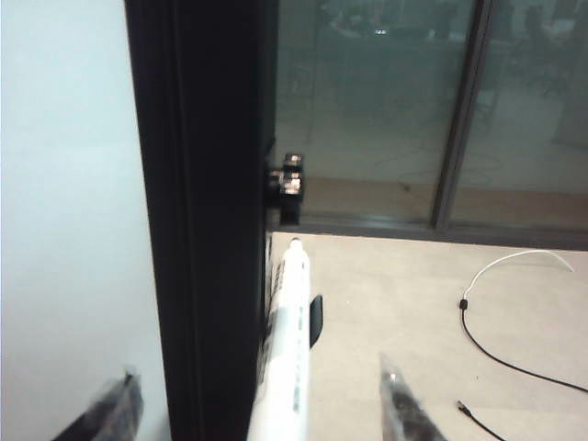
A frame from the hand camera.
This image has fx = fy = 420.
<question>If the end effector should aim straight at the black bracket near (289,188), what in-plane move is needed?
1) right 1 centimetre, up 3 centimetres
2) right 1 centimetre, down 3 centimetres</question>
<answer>1</answer>
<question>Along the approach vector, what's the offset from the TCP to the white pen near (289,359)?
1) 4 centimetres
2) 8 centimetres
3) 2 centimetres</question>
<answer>3</answer>
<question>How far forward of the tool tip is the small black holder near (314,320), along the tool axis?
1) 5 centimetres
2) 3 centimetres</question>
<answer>1</answer>
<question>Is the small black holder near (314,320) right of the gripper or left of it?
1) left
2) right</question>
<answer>2</answer>
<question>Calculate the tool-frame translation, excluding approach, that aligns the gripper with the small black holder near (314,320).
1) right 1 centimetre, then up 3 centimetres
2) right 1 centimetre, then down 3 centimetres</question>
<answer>2</answer>
